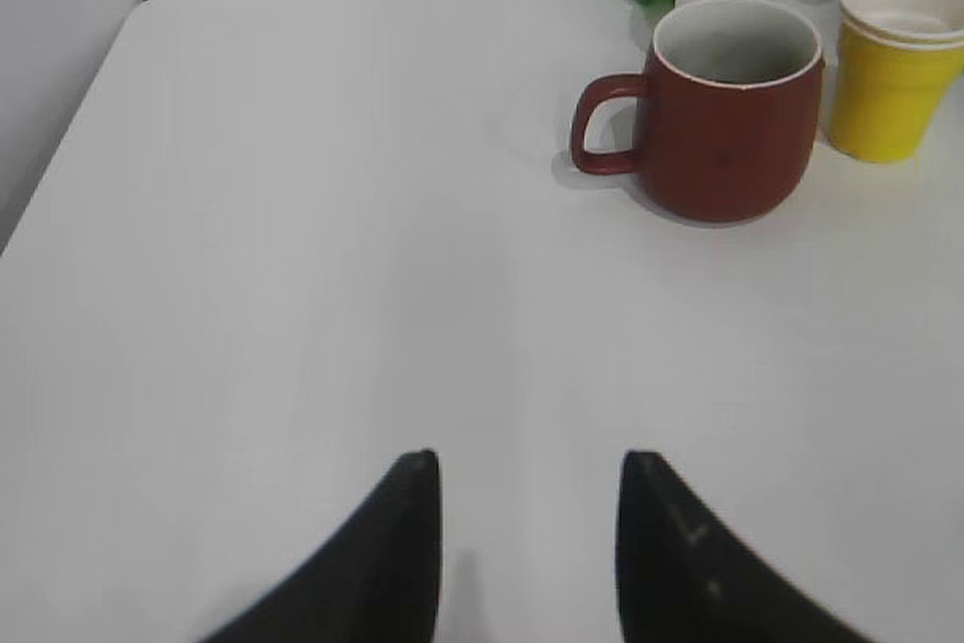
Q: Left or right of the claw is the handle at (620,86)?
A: right
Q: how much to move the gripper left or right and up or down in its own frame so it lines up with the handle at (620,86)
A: 4.9 cm right, 3.4 cm up
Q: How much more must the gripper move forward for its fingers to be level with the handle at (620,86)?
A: 28.1 cm
